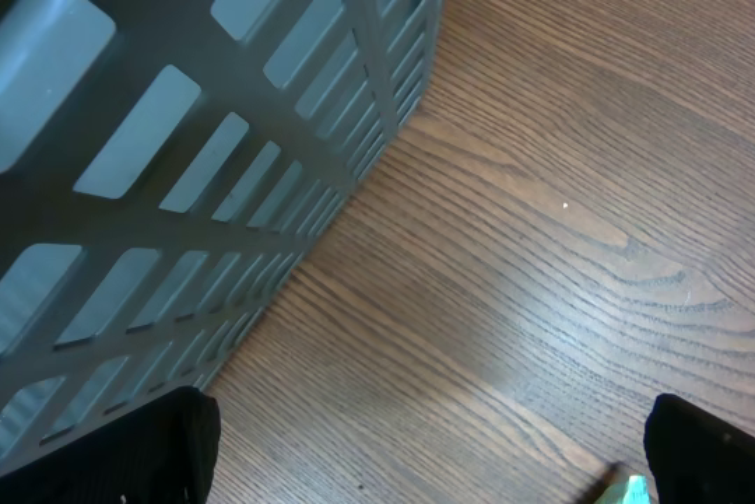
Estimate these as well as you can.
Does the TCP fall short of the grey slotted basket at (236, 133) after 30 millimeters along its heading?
yes

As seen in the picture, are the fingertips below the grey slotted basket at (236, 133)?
yes

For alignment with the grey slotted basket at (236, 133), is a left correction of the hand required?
yes

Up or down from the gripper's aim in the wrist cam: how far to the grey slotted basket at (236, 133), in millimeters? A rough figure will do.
up by 48 millimeters

